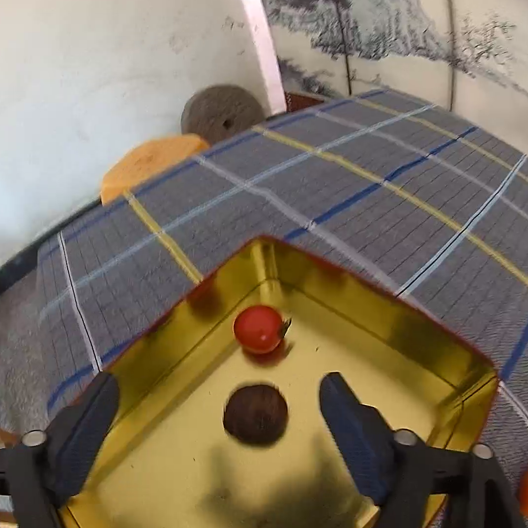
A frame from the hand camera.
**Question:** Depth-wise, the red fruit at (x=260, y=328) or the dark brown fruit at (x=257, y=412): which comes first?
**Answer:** dark brown fruit

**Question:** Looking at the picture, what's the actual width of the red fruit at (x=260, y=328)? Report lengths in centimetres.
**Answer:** 3.1

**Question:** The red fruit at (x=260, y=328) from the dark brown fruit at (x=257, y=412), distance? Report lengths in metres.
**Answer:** 0.051

